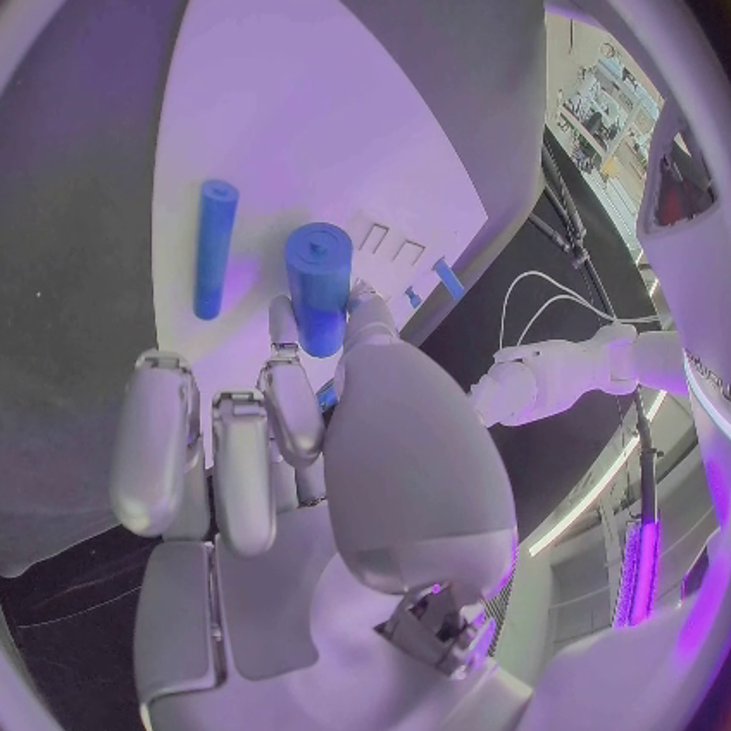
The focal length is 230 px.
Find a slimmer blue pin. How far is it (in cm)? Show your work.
Pixel: (212, 245)
Endpoints: (205, 320), (221, 181)
Apparent span = √((221 − 205)² + (320 − 181)²) = 140 px
True span ≈ 4.9 cm
Depth = focal length × true span / apparent span = 230 × 4.9 / 140 = 8.1 cm
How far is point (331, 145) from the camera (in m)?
0.088
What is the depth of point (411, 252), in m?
0.175
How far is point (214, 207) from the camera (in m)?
0.068
